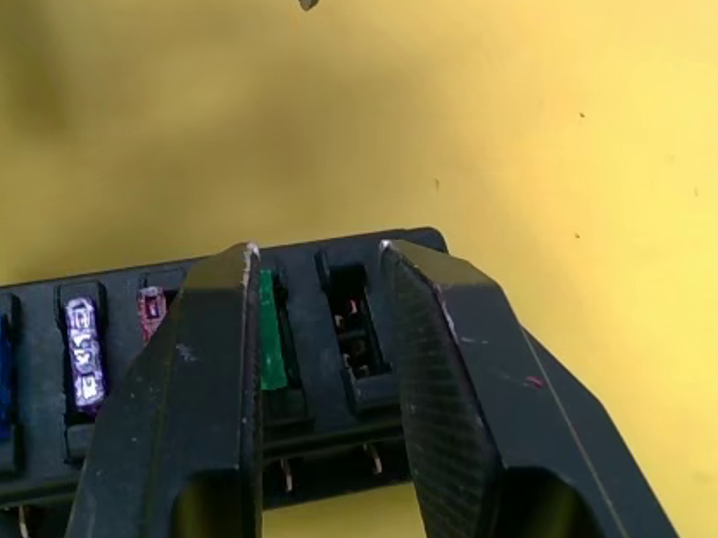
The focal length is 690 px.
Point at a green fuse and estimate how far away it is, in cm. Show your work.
Location: (273, 375)
Edges: (270, 271), (274, 388)
Apparent size = √((274 - 270)² + (388 - 271)²) = 117 px
Physical size ≈ 2.2 cm
Depth = focal length × physical size / apparent size = 690 × 2.2 / 117 = 13.0 cm
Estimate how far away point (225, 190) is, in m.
0.163
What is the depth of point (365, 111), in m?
0.174
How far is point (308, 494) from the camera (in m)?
0.124
